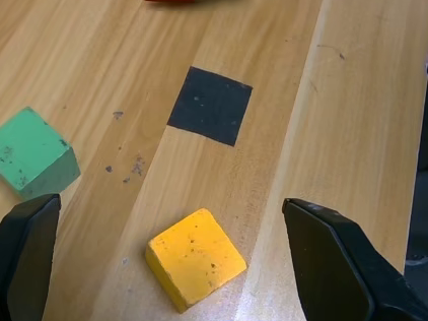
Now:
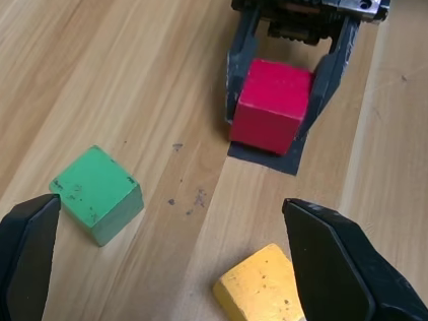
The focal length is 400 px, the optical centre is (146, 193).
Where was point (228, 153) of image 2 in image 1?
[168, 123]
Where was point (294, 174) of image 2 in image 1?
[232, 145]
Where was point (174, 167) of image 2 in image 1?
[114, 134]
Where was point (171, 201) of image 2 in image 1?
[109, 168]
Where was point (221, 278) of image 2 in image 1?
[150, 242]
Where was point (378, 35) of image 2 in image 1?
[321, 12]
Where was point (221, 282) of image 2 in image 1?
[150, 247]
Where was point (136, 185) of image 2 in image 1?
[68, 148]
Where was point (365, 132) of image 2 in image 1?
[302, 106]
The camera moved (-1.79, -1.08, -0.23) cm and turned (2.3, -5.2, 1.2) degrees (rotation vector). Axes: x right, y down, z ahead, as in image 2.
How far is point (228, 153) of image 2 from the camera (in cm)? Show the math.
In image 1: (168, 123)
Lens distortion: small
Corrected for the turn = (168, 123) rotated by (-2.3, 5.2, -1.2) degrees = (203, 138)
Shift in x = 203 - 228 = -25 px
Pixels from centre = 203 - 146 = 57 px
Depth = (focal length × move right - pixels from centre × move ahead) / shift = (400 × (-1.79) - 57 × (-0.23)) / (-25) = (-716 - (-13.11)) / (-25) = -702.89 / (-25) = 28.1 cm
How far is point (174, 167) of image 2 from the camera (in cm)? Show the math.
In image 1: (114, 134)
Lens distortion: small
Corrected for the turn = (114, 134) rotated by (-2.3, 5.2, -1.2) degrees = (149, 151)
Shift in x = 149 - 174 = -25 px
Pixels from centre = 149 - 146 = 3 px
Depth = (focal length × move right - pixels from centre × move ahead) / shift = (400 × (-1.79) - 3 × (-0.23)) / (-25) = (-716 - (-0.69)) / (-25) = -715.31 / (-25) = 28.6 cm
